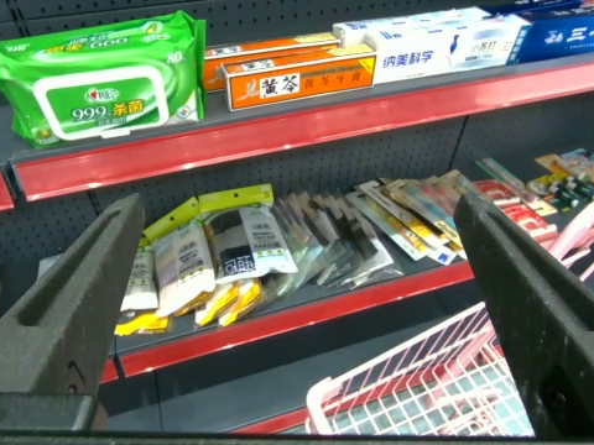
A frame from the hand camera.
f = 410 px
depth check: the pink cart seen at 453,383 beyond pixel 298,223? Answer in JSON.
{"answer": true}
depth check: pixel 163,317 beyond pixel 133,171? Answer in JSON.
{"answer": true}
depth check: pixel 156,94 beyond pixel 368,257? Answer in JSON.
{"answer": false}
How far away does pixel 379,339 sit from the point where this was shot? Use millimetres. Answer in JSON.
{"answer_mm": 1108}
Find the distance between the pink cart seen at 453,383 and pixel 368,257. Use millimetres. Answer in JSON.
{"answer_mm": 545}
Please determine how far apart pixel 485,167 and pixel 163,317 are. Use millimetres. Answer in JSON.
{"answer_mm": 848}
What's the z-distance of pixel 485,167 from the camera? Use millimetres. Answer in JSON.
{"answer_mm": 1072}
